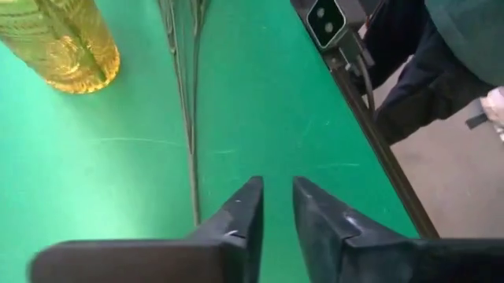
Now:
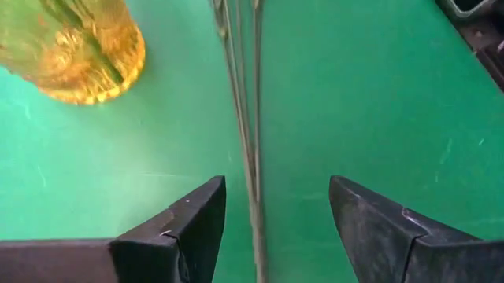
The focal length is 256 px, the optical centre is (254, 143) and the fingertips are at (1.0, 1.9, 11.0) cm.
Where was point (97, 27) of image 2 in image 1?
[93, 47]
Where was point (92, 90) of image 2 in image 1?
[85, 85]
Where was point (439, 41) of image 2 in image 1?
[310, 62]
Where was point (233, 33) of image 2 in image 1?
[179, 51]
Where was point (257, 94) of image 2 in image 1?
[194, 92]
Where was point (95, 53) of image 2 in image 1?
[91, 63]
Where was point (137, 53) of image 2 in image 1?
[115, 62]
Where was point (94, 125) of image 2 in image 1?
[85, 107]
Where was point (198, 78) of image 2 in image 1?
[155, 80]
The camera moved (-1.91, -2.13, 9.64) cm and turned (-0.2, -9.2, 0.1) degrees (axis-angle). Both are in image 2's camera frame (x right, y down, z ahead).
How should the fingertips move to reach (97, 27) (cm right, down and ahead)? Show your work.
Match in image 1: (93, 47)
Lens distortion: small
With the camera's turn undone = (93, 47) rotated by (0.2, 9.2, -0.1) degrees = (145, 54)
Shift in x = 145 - 97 = 48 px
Pixels from centre = 145 - 254 = -109 px
Depth = (focal length × move right - pixels from centre × move ahead) / shift = (256 × (-1.91) - (-109) × 9.64) / 48 = (-488.96 - (-1050.76)) / 48 = 561.8 / 48 = 11.7 cm
Right of the camera ≈ -7.3 cm
Down from the camera ≈ -5.4 cm
Offset = (right, down, depth) - fingertips = (-7.3, -5.4, 11.7) - (1.0, 1.9, 11.0) = (-8.3, -7.3, 0.7) cm
Would the fingertips close on that exact spot? no
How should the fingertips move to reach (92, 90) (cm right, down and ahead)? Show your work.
Match in image 1: (85, 85)
Lens distortion: small
With the camera's turn undone = (85, 85) rotated by (0.2, 9.2, -0.1) degrees = (139, 89)
Shift in x = 139 - 92 = 47 px
Pixels from centre = 139 - 254 = -115 px
Depth = (focal length × move right - pixels from centre × move ahead) / shift = (256 × (-1.91) - (-115) × 9.64) / 47 = (-488.96 - (-1108.6)) / 47 = 619.64 / 47 = 13.2 cm
Right of the camera ≈ -8.5 cm
Down from the camera ≈ -2.8 cm
Offset = (right, down, depth) - fingertips = (-8.5, -2.8, 13.2) - (1.0, 1.9, 11.0) = (-9.5, -4.7, 2.2) cm
Would the fingertips close on that exact spot? no
